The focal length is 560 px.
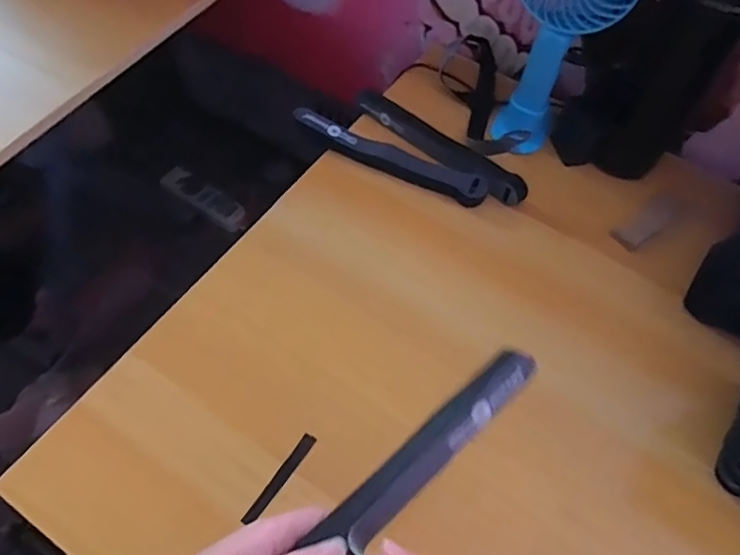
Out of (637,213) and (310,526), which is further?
(637,213)

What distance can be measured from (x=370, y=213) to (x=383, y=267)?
5.3 centimetres

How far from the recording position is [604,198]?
1.886 ft

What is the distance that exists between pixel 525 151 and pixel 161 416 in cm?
43.4

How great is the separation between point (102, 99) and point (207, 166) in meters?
0.21

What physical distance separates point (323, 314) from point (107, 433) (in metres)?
0.19

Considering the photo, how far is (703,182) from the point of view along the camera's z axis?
0.60m

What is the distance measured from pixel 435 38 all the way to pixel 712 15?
31.5 cm

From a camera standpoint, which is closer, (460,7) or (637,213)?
(637,213)

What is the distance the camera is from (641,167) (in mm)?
586

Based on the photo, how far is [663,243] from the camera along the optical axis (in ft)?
1.78

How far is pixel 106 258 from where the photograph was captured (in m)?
0.91

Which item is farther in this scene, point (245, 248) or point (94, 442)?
point (245, 248)

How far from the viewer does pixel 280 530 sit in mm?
301

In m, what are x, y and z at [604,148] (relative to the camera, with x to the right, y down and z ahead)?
(0.240, -0.132, 0.575)

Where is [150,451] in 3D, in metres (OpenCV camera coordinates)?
(-0.161, 0.128, 0.415)

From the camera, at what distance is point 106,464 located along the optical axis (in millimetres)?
400

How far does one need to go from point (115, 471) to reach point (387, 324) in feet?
0.79

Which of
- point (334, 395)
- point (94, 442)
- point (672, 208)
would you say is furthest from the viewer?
point (672, 208)

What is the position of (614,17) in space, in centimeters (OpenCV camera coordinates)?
(21.1, -22.5, 48.4)

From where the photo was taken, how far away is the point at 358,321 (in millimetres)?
491

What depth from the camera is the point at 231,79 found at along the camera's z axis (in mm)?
1093

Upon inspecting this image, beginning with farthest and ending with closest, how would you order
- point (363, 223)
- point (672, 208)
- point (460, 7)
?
point (460, 7) > point (672, 208) > point (363, 223)
